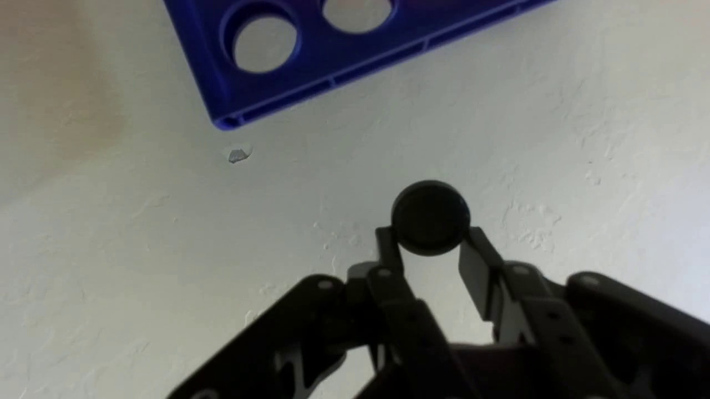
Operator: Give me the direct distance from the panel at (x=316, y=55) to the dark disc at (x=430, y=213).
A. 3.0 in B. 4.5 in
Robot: A
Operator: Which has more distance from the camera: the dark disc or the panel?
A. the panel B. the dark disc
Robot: B
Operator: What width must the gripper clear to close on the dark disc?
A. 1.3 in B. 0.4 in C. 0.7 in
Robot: A
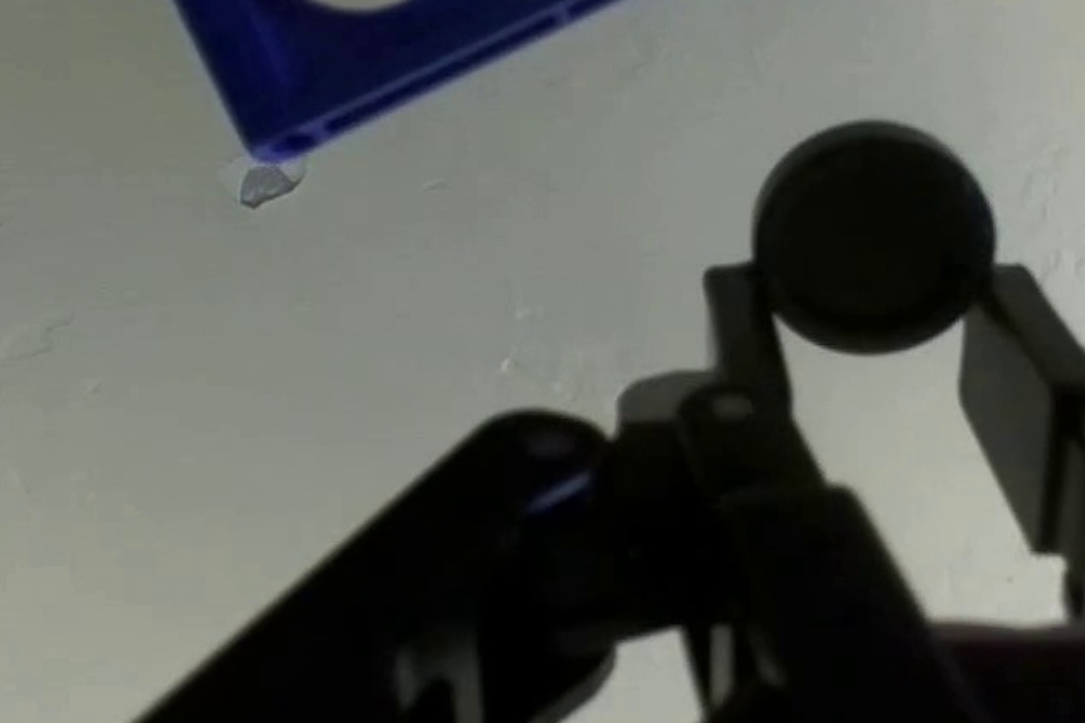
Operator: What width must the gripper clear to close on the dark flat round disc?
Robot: 1.3 in
